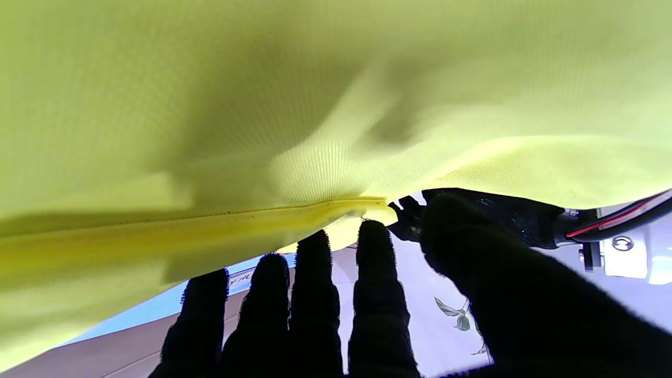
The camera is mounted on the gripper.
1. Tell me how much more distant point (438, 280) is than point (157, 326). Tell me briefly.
It's 0.404 m farther away.
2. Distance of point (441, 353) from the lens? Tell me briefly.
Maybe 0.698 m.
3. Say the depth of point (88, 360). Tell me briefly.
I'd estimate 0.389 m.
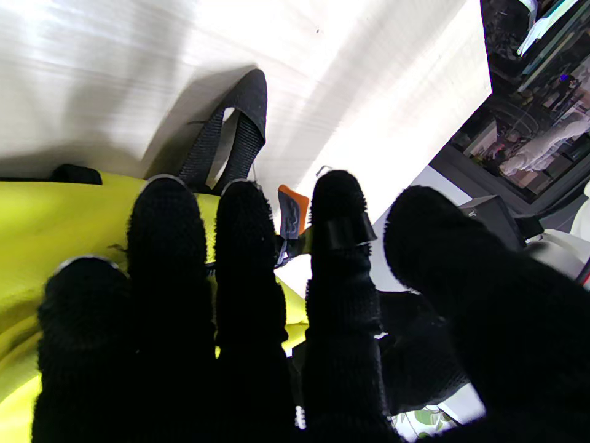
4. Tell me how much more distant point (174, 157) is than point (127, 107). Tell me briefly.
It's 0.037 m farther away.
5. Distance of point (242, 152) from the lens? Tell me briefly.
Maybe 0.171 m.
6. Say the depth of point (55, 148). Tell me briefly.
I'd estimate 0.109 m.
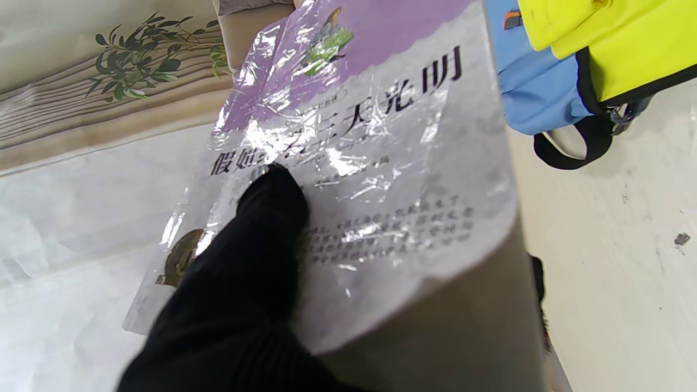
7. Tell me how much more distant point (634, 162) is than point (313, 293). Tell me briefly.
It's 0.175 m farther away.
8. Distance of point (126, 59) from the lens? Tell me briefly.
Maybe 0.750 m.
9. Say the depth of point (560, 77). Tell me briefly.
I'd estimate 0.256 m.
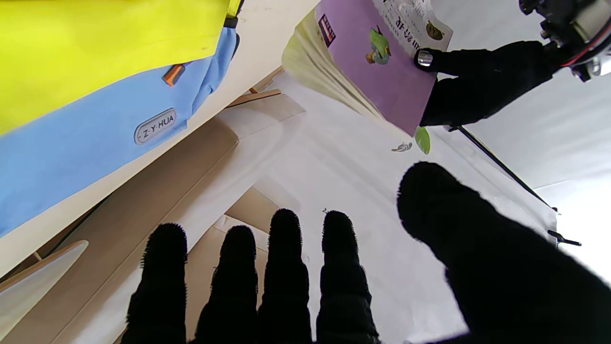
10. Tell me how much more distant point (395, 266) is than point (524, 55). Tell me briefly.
It's 0.361 m farther away.
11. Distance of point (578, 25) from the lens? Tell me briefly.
Maybe 0.231 m.
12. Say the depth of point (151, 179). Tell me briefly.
I'd estimate 0.531 m.
